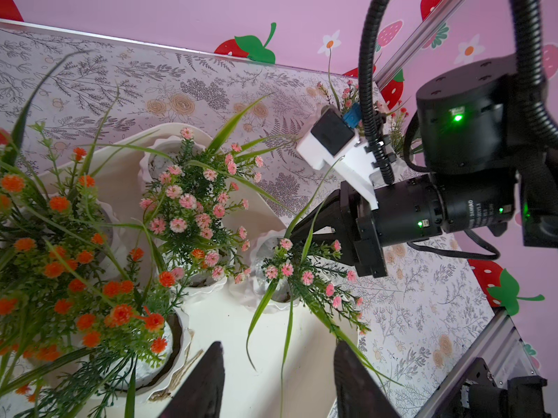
quick q: the point at (260, 72) farther from cam than the point at (309, 372)? Yes or no?
yes

Distance of the point at (335, 48) from the lens? Round it.
61 cm or so.

which one closer to camera, the point at (437, 25) or the point at (56, 358)?
The point at (56, 358) is the nearer one.

Could you estimate how far the point at (164, 109) is from the camera? Round it.
Looks like 38 cm.

How much distance separates the camera from the point at (74, 21)? Round it.
Close to 37 cm.

How far do you reckon the point at (309, 372) is from the point at (260, 72)? Round it.
The distance is about 53 cm.

